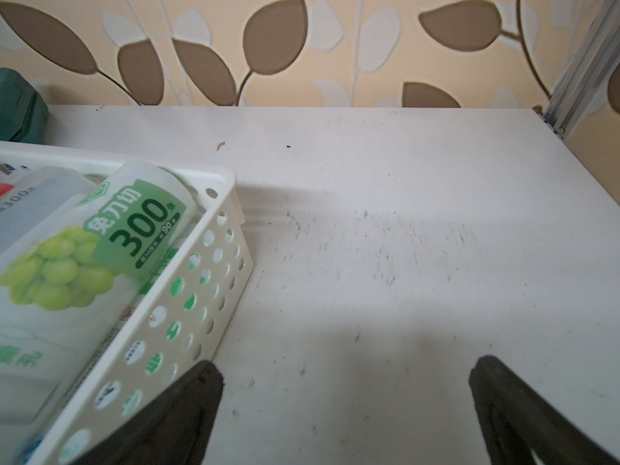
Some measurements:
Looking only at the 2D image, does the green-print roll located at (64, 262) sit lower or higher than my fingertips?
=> higher
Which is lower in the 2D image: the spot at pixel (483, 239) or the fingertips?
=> the fingertips
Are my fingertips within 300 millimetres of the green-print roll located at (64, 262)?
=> yep
